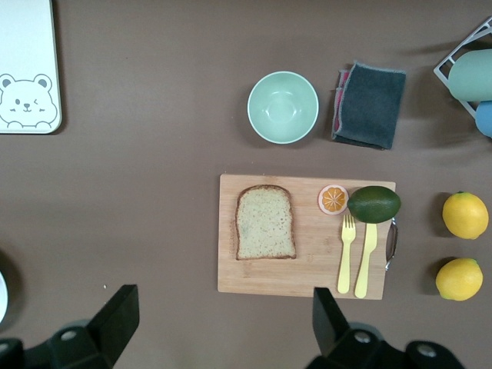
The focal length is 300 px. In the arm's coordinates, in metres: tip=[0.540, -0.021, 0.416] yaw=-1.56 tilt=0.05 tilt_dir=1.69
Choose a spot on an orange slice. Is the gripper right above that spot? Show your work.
Orange slice: pixel (334, 196)
Going straight down, the gripper lands at: (250, 191)
Offset right in the picture ≈ 0.156 m
Offset up in the picture ≈ -0.010 m
Picture right, in the arm's axes = (cos(yaw), sin(yaw)) = (cos(-1.56), sin(-1.56)) = (0.011, -1.000)
Picture up, in the arm's axes = (-sin(yaw), cos(yaw)) = (1.000, 0.011)
Move = offset right × picture right + offset up × picture up = 0.156 × (0.011, -1.000) + (-0.010) × (1.000, 0.011) = (-0.008, -0.156) m
New position = tip + move = (0.540, -0.021) + (-0.008, -0.156) = (0.532, -0.177) m
Distance to move = √((-0.008)² + (-0.156)²) = 0.156 m
Lined up (within 0.02 m)? 0.156 ≥ 0.02, so no
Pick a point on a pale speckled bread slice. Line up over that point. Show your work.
Pale speckled bread slice: pixel (264, 211)
Going straight down, the gripper lands at: (250, 191)
Offset right in the picture ≈ 0.026 m
Offset up in the picture ≈ -0.039 m
Picture right, in the arm's axes = (cos(yaw), sin(yaw)) = (cos(-1.56), sin(-1.56)) = (0.011, -1.000)
Picture up, in the arm's axes = (-sin(yaw), cos(yaw)) = (1.000, 0.011)
Move = offset right × picture right + offset up × picture up = 0.026 × (0.011, -1.000) + (-0.039) × (1.000, 0.011) = (-0.039, -0.026) m
New position = tip + move = (0.540, -0.021) + (-0.039, -0.026) = (0.501, -0.047) m
Distance to move = √((-0.039)² + (-0.026)²) = 0.047 m
Lined up before moving (within 0.02 m)? 0.047 ≥ 0.02, so no
